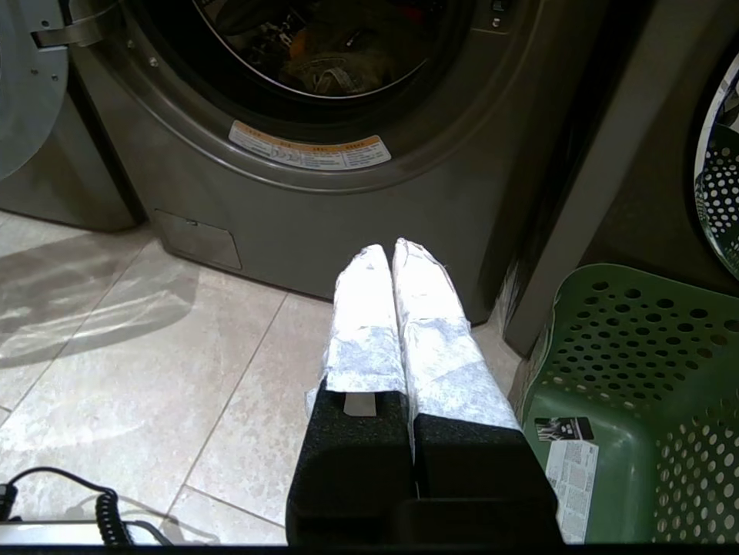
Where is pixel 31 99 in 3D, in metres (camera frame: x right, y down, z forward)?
(-0.452, -0.237, 0.634)

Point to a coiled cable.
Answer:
(109, 516)

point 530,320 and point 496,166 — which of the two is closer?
point 496,166

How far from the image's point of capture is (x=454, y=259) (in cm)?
76.9

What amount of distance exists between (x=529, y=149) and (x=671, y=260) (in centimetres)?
21.9

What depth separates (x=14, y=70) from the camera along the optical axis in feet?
1.98

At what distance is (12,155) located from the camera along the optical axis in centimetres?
68.5

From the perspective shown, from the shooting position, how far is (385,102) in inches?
25.95

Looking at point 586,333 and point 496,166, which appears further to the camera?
point 586,333

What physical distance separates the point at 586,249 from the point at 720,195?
0.548 ft

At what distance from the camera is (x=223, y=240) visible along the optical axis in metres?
0.91

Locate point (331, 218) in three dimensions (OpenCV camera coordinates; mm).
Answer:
(-61, -92, 768)

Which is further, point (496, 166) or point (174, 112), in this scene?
point (174, 112)

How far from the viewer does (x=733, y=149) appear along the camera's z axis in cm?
47.6

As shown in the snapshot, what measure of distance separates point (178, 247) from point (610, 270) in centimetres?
78.1

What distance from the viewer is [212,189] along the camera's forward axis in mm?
804

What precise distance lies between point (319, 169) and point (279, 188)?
0.245 ft

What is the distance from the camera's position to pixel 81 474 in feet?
2.52
